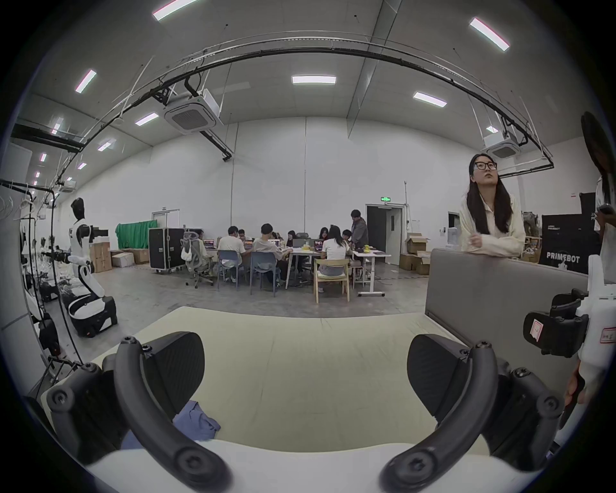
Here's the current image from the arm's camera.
[INFO] the spot at 208,312 distance from lens (metres): 1.22
[INFO] measured distance the spot at 235,99 to the spot at 208,312 (metres): 6.22
[INFO] nearest pick (the spot at 183,253, the spot at 235,99): spot at 183,253
[INFO] more distant: the spot at 275,153 or the spot at 269,324: spot at 275,153
[INFO] how much farther the spot at 238,158 is than the spot at 308,392 (metres): 5.21
[INFO] the spot at 308,392 to the spot at 238,158 dist (metres): 6.90
